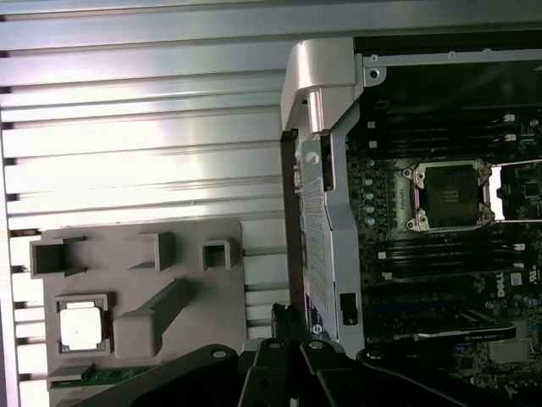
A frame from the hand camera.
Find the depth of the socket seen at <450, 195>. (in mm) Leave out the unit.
359
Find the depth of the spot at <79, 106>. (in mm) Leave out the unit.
370
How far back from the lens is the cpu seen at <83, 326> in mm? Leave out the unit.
347
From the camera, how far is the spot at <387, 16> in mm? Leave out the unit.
371
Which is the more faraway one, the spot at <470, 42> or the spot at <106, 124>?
spot at <106, 124>
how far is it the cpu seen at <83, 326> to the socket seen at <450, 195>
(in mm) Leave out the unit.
413
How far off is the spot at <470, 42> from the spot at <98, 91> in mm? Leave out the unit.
356
